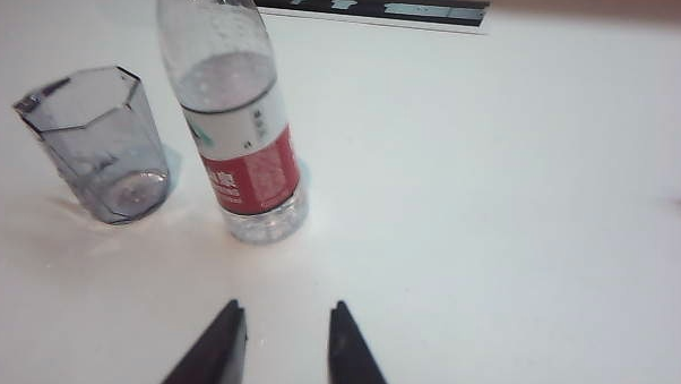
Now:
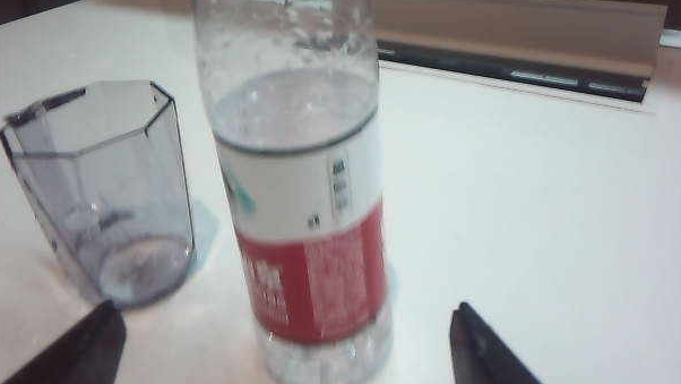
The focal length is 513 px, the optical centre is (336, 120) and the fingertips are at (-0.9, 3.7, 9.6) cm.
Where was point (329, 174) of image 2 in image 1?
[253, 118]
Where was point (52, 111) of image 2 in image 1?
[49, 97]
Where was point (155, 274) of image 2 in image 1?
[146, 195]
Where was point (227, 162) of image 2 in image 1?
[192, 119]
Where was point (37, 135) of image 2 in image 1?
[44, 115]
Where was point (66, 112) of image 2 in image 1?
[60, 96]
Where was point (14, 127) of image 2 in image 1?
[27, 112]
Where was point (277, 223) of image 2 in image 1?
[226, 149]
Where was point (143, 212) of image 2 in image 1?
[129, 157]
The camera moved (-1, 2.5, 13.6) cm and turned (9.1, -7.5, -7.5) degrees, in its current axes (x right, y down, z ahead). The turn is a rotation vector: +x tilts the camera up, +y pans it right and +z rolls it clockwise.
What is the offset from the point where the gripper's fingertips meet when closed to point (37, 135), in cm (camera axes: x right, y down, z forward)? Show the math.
In image 1: (44, 115)
Lens distortion: small
Without the rotation = (44, 115) rotated by (-9.1, 7.5, 7.5) degrees = (124, 163)
Shift in x = 124 − 37 = 87 px
Pixels from centre = 124 − 336 = -212 px
Depth = (focal length × move right − pixels from centre × move ahead) / shift = (513 × (-1) − (-212) × 13.6) / 87 = (-513 − (-2883.2)) / 87 = 2370.2 / 87 = 27.2 cm
Right of the camera ≈ -15.7 cm
Down from the camera ≈ 0.8 cm
From the fingertips = (right, down, depth) − fingertips = (-15.7, 0.8, 27.2) − (-0.9, 3.7, 9.6) = (-14.8, -2.9, 17.6) cm
Between the fingers? no
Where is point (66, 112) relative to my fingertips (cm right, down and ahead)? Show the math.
In image 1: (60, 96)
Lens distortion: small
Without the rotation = (60, 96) rotated by (-9.1, 7.5, 7.5) degrees = (141, 147)
Shift in x = 141 − 66 = 75 px
Pixels from centre = 141 − 336 = -195 px
Depth = (focal length × move right − pixels from centre × move ahead) / shift = (513 × (-1) − (-195) × 13.6) / 75 = (-513 − (-2652)) / 75 = 2139 / 75 = 28.5 cm
Right of the camera = (x − centre x) × depth / focal length = (66 − 336) × 28.5 / 513 = -15.0 cm
Down from the camera = (y − centre y) × depth / focal length = (112 − 120) × 28.5 / 513 = -0.4 cm
From the fingertips = (right, down, depth) − fingertips = (-15.0, -0.4, 28.5) − (-0.9, 3.7, 9.6) = (-14.1, -4.1, 18.9) cm
Between the fingers? no
